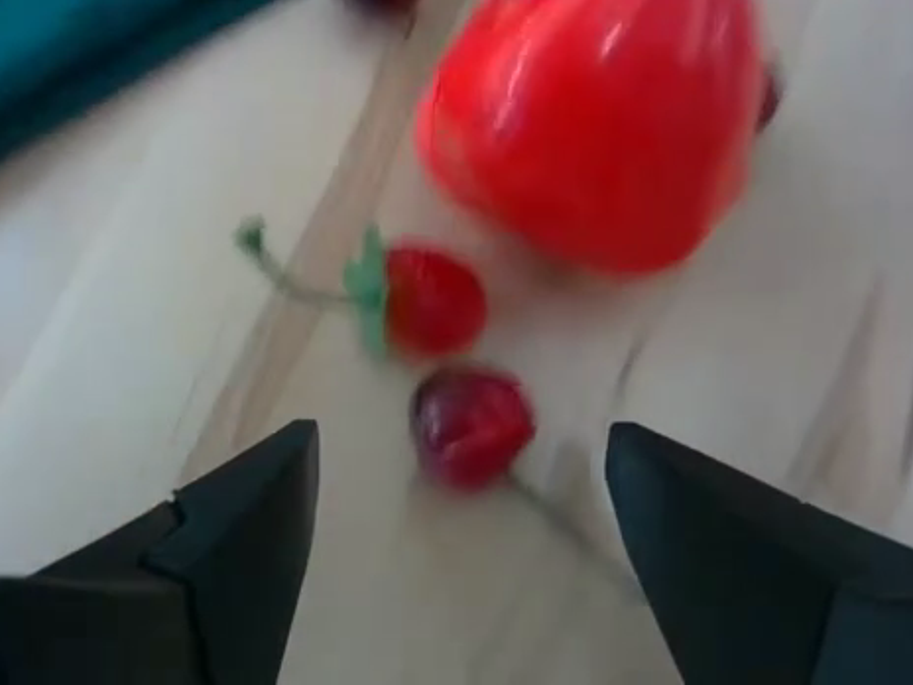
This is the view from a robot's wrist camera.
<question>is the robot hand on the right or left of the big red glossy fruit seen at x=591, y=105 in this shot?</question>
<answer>Left.</answer>
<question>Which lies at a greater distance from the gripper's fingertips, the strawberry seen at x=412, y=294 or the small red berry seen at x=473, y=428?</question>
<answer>The strawberry.</answer>
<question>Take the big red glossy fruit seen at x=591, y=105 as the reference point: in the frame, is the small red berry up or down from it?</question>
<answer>Down.</answer>
